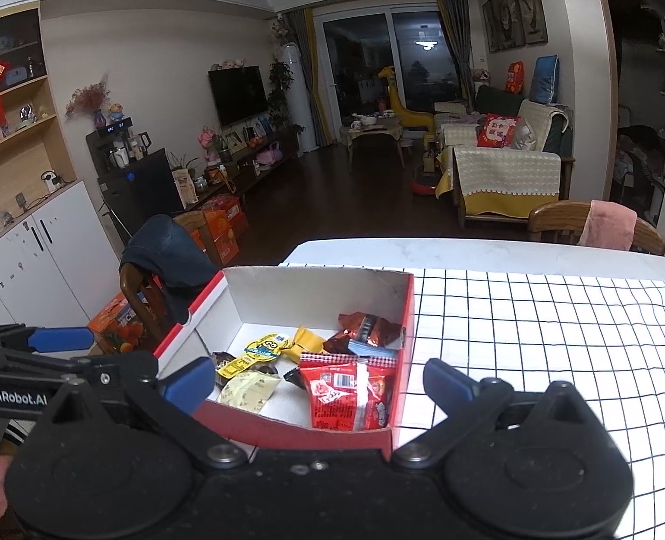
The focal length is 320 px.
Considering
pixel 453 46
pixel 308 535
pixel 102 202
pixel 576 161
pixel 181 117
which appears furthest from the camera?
pixel 453 46

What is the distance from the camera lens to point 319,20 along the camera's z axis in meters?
3.82

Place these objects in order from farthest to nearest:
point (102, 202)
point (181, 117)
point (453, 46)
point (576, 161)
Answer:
point (453, 46) > point (181, 117) > point (102, 202) > point (576, 161)

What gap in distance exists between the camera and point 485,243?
603 mm

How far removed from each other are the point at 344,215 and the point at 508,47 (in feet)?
8.57

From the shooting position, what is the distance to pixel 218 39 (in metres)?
2.85

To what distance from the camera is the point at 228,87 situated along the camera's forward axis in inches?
124.23

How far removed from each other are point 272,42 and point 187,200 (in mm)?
3254

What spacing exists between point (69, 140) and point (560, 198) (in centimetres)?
331.3

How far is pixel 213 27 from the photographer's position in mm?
2721

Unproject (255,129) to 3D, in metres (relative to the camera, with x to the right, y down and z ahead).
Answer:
(-0.980, -1.825, 3.792)

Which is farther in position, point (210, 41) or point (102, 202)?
point (210, 41)

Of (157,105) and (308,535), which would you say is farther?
(157,105)

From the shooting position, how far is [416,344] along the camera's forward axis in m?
0.42

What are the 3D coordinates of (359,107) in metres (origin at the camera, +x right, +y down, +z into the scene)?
(0.430, -2.526, 4.532)

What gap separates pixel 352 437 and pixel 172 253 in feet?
2.65

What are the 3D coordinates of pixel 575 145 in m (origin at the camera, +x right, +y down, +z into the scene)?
(1.567, -0.823, 1.510)

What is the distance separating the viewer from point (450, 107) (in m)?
4.00

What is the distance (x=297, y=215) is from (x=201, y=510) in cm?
272.4

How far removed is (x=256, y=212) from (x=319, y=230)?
0.83 m

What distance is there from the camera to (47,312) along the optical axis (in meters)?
1.22

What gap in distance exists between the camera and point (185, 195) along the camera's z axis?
238.0 centimetres

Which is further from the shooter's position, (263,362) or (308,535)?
(263,362)
